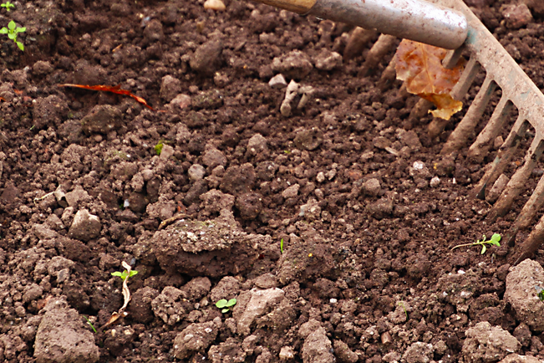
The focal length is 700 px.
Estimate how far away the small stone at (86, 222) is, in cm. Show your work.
Opposite edges: (84, 208), (71, 238)
True span ~ 11.0 cm
Apparent span = sqrt((84 - 71)**2 + (238 - 208)**2) = 33 px
Depth = focal length * true span / apparent span = 700 * 11.0 / 33 = 233.3 cm
